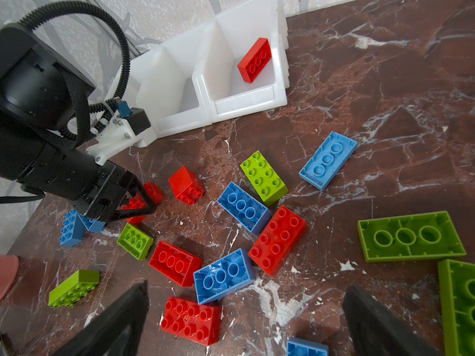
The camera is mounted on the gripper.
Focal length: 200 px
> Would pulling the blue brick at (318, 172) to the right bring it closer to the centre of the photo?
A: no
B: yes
A
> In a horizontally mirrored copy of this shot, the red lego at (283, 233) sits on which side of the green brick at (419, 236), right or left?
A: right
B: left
A
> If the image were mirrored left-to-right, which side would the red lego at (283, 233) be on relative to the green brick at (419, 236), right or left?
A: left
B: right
B
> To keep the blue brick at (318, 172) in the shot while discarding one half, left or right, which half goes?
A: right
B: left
B
